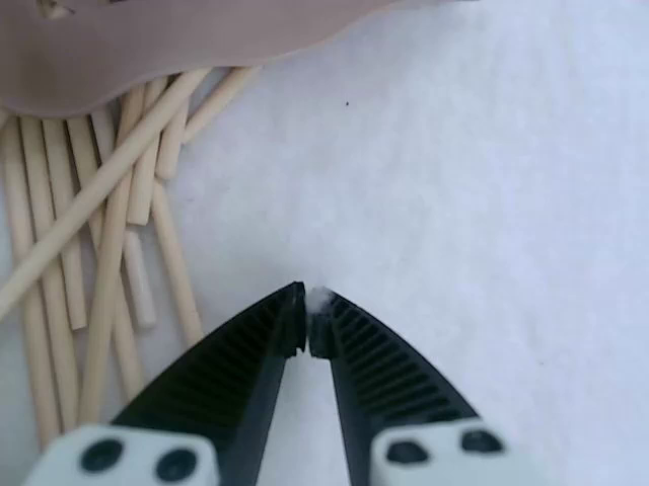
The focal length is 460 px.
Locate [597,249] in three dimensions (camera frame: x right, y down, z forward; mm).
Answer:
(85, 2, 148)

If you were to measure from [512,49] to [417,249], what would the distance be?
0.240ft

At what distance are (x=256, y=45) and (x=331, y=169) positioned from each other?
45 millimetres

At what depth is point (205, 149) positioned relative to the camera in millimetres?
143

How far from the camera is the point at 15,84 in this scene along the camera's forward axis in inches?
5.26

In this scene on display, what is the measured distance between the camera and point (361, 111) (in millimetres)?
147

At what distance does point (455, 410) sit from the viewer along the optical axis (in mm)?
88

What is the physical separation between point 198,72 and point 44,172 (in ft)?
0.177

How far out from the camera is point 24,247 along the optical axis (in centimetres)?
13.3

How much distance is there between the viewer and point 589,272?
0.147m

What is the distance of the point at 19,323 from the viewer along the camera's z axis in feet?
0.434

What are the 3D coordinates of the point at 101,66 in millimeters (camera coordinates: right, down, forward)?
(-69, -53, 137)

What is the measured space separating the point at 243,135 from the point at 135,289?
2.25 inches

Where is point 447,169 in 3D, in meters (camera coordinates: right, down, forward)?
(0.037, -0.024, 0.147)

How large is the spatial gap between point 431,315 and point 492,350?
0.073ft

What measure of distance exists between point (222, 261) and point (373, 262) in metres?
0.047

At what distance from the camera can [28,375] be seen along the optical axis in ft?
0.436

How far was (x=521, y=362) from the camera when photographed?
0.145 m
